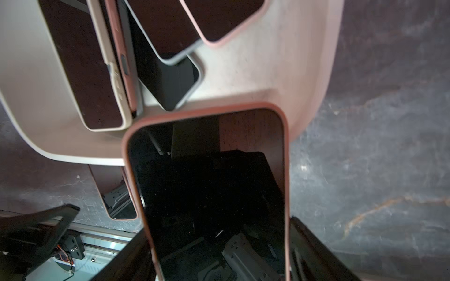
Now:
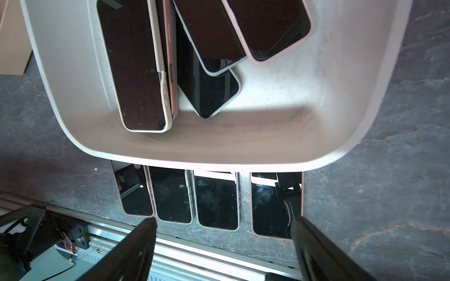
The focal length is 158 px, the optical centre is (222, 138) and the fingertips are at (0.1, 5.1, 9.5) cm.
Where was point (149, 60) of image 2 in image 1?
[97, 52]
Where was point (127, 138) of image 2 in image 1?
[93, 139]
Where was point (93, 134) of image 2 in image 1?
[57, 138]
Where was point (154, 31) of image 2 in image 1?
[95, 19]
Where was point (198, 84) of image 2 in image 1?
[159, 77]
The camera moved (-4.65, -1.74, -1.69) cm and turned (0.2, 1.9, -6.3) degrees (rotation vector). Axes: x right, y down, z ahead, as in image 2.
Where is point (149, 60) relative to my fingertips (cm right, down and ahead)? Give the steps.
In image 1: (97, 52)
Lens distortion: small
With the camera's turn undone = (97, 52) rotated by (-0.2, -1.9, 6.3) degrees = (99, 37)
Shift in x = 99 - 149 = -50 px
Pixels from centre = 99 - 222 = -123 px
Depth = (focal length · move right - pixels from centre · move ahead) / shift = (158 · (-4.65) - (-123) · (-1.69)) / (-50) = (-734.7 - 207.87) / (-50) = -942.57 / (-50) = 18.9 cm
Right of the camera ≈ -8.7 cm
Down from the camera ≈ -8.8 cm
Offset = (right, down, depth) - fingertips = (-8.7, -8.8, 18.9) - (0.1, 5.1, 9.5) = (-8.8, -13.9, 9.4) cm
Would the fingertips close on that exact spot? no
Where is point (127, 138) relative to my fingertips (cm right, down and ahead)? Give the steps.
In image 1: (93, 139)
Lens distortion: small
With the camera's turn undone = (93, 139) rotated by (-0.2, -1.9, 6.3) degrees = (85, 125)
Shift in x = 85 - 127 = -42 px
Pixels from centre = 85 - 222 = -137 px
Depth = (focal length · move right - pixels from centre · move ahead) / shift = (158 · (-4.65) - (-137) · (-1.69)) / (-42) = (-734.7 - 231.53) / (-42) = -966.23 / (-42) = 23.0 cm
Right of the camera = (x - centre x) · depth / focal length = (127 - 222) · 23.0 / 158 = -13.8 cm
Down from the camera = (y - centre y) · depth / focal length = (138 - 138) · 23.0 / 158 = 0.0 cm
Offset = (right, down, depth) - fingertips = (-13.8, 0.0, 23.0) - (0.1, 5.1, 9.5) = (-13.9, -5.1, 13.5) cm
Would the fingertips close on that exact spot? no
